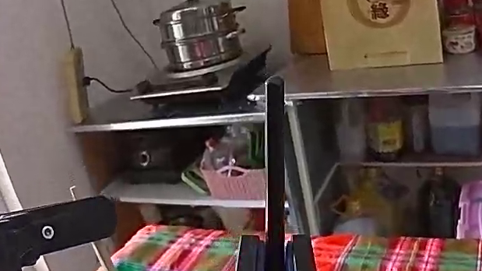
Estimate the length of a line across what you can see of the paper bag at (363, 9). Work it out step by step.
Real size ~ 30.7 cm
Edge pixels: (321, 15), (436, 1)
Size in the image = sqrt((436 - 321)**2 + (15 - 1)**2) = 116 px
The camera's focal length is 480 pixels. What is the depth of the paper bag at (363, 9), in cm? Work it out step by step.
Distance from the camera = focal length * real size / size in the image = 480 * 30.7 / 116 = 127.0 cm
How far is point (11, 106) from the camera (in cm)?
126.9
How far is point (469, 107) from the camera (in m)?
1.330
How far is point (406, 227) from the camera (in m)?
1.583
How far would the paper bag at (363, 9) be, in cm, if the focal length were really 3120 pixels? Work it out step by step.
Distance from the camera = focal length * real size / size in the image = 3120 * 30.7 / 116 = 825.7 cm
